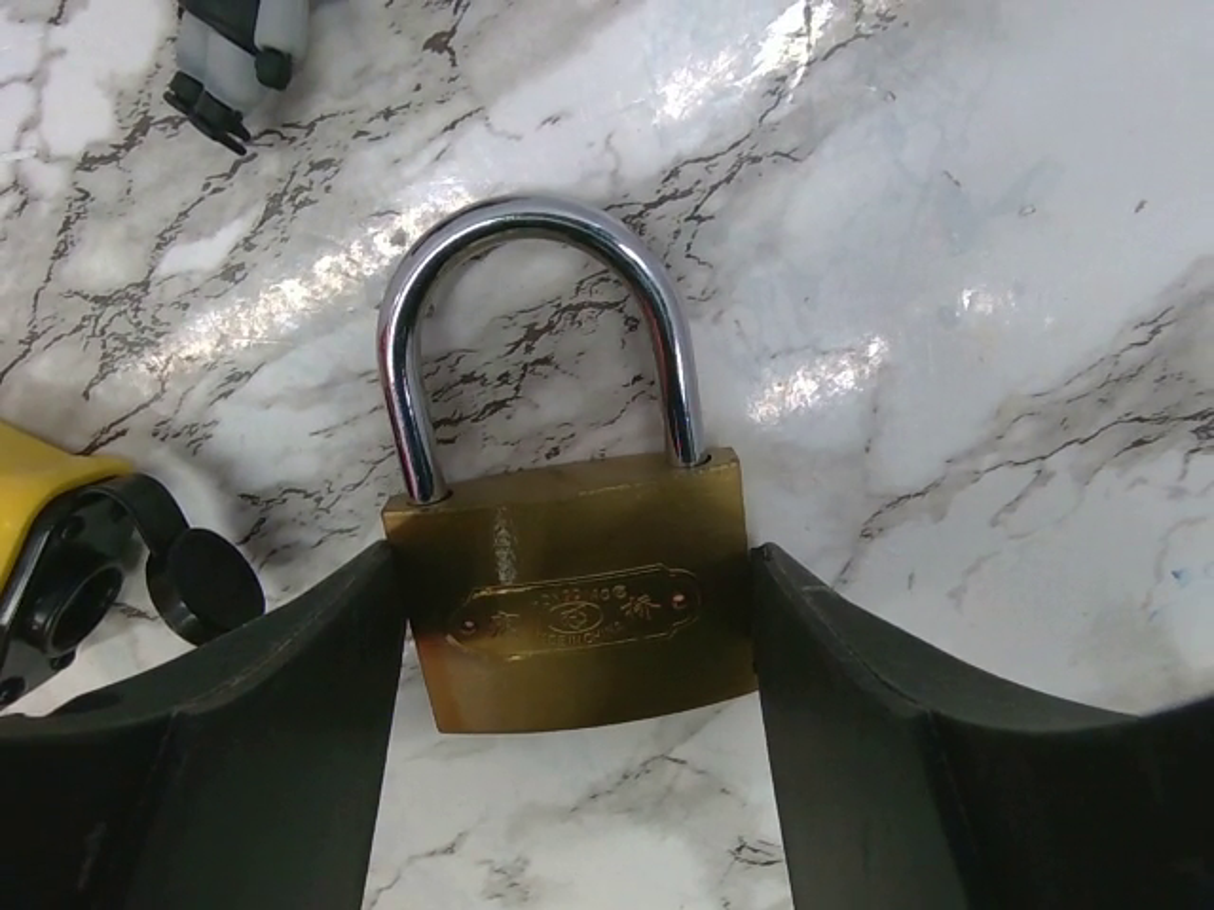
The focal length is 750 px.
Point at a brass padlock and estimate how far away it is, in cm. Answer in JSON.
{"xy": [579, 598], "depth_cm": 13.4}
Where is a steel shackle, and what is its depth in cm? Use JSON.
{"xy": [490, 222], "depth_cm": 12.6}
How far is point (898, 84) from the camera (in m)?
0.127
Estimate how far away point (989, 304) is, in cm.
14.0
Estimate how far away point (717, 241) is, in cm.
13.4
